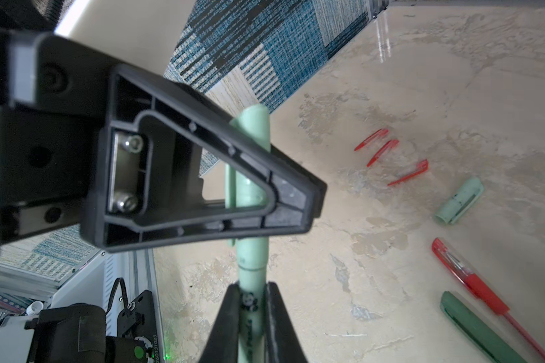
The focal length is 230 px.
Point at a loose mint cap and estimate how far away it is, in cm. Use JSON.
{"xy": [459, 205], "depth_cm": 23.4}
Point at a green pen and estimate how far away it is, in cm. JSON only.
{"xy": [484, 337], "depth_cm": 17.8}
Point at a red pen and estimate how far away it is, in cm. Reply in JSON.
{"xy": [470, 277], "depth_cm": 20.1}
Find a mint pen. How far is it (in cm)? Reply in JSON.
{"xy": [250, 334], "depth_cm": 8.9}
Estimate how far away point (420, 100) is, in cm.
33.4
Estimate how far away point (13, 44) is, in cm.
6.5
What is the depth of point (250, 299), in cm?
8.8
